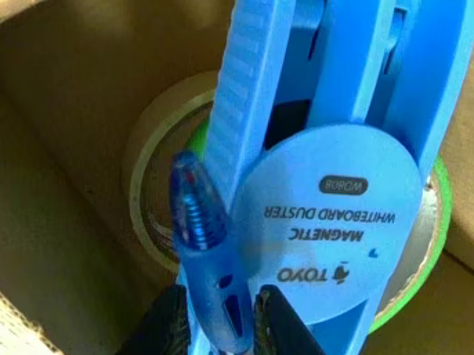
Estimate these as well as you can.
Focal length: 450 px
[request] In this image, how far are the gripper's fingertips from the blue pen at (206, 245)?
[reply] about 2.0 cm
